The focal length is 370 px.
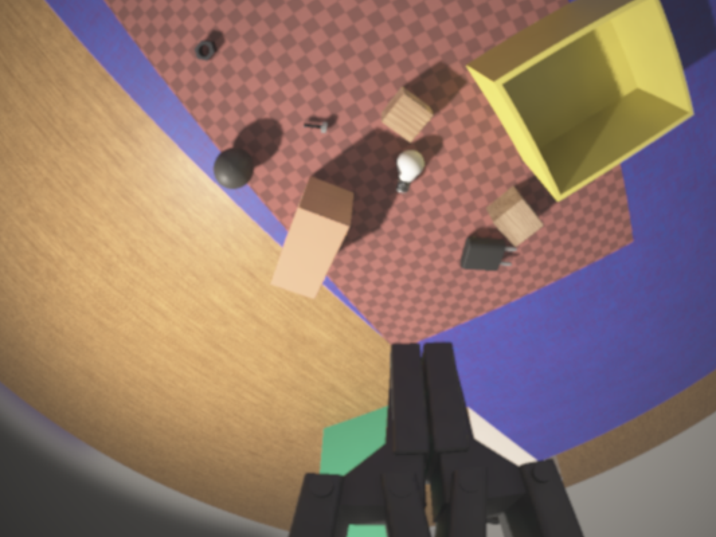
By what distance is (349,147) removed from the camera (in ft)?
1.007

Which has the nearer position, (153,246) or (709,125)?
(709,125)

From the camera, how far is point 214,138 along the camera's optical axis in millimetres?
304

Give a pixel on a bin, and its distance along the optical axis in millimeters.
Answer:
(586, 85), 251 millimeters

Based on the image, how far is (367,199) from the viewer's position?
1.110ft

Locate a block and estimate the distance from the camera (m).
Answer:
[406,114], 0.260 m

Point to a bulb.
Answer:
(409, 169)

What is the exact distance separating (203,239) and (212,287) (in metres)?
0.238

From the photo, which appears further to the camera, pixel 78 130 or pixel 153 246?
pixel 153 246

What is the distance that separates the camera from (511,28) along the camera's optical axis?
234mm

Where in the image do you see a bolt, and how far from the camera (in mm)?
(317, 126), 290 mm

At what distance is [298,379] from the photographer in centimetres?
181.9

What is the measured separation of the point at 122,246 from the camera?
1.338 metres

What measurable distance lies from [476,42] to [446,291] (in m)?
0.260

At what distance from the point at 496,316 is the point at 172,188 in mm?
1150

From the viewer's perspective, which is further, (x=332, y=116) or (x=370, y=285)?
(x=370, y=285)

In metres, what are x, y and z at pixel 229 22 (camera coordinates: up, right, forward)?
(0.193, -0.106, 0.240)

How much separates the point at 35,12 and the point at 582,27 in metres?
1.565

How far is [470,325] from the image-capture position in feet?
1.447

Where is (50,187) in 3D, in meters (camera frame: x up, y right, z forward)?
(0.315, -1.287, 1.165)

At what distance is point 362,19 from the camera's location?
0.239 m

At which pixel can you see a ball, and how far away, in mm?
(234, 168), 286 mm
